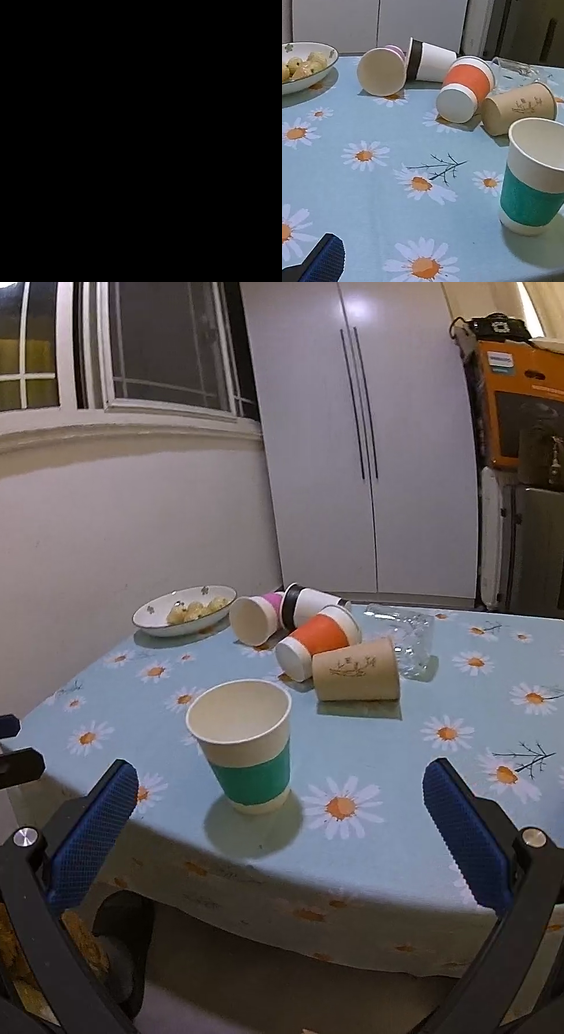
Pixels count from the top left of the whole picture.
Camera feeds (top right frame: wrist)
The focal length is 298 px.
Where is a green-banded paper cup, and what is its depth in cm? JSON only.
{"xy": [540, 177], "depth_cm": 22.0}
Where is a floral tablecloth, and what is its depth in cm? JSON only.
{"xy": [348, 179], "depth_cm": 29.0}
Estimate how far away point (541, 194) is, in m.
0.23
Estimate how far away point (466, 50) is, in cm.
171.0
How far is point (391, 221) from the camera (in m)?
0.26
